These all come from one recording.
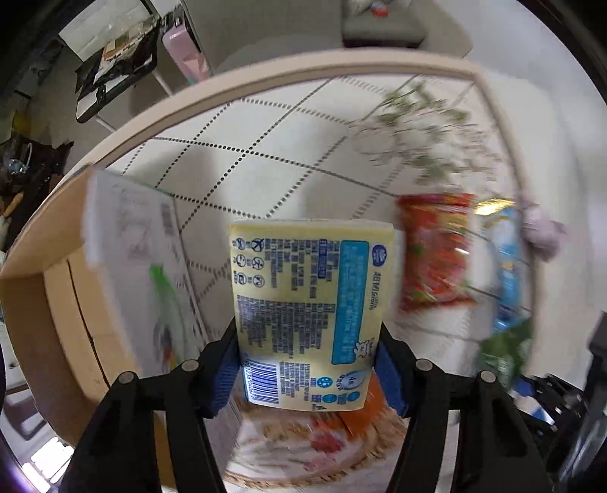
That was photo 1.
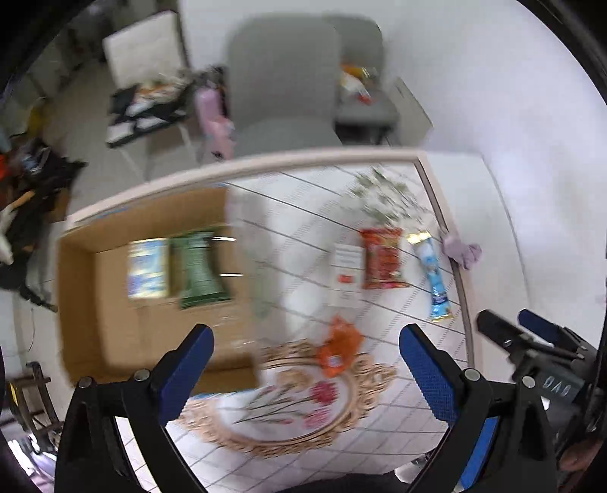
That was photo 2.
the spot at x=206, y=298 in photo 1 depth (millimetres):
191
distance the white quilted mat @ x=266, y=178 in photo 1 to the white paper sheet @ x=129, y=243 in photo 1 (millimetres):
119
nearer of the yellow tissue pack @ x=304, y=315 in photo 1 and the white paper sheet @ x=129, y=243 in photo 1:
yellow tissue pack
